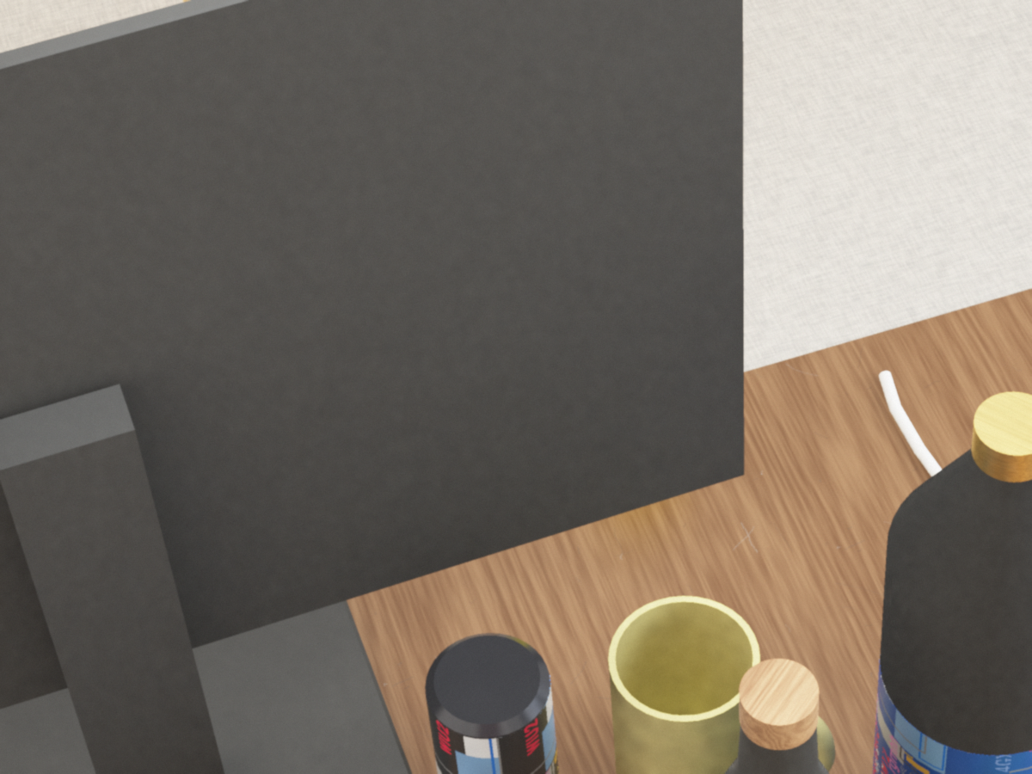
Can you tell how much farther the camera is from the mug near x=683, y=678 than from point x=918, y=536?
[A] 23 centimeters
[B] 57 centimeters
[C] 92 centimeters
[D] 36 centimeters
-> A
How far off is point x=61, y=31 from whoever took this picture?
[A] 104 centimeters
[B] 177 centimeters
[C] 517 centimeters
[D] 303 centimeters
-> D
What distance separates point x=682, y=664 from the camera?
[A] 131 centimeters
[B] 264 centimeters
[C] 32 centimeters
[D] 65 centimeters
-> A
Does point x=322, y=524 sit beyond the 200 centimeters mark from the camera?
[A] Yes
[B] No
-> B
200 centimeters — is point x=18, y=671 closer than that to the camera?
[A] Yes
[B] No
-> A
Does point x=746, y=209 or point x=455, y=555 sit farther from the camera?
[A] point x=746, y=209
[B] point x=455, y=555
-> A
how far point x=455, y=555 from the mug near x=683, y=678
[A] 26 centimeters
[B] 56 centimeters
[C] 12 centimeters
[D] 119 centimeters
-> C
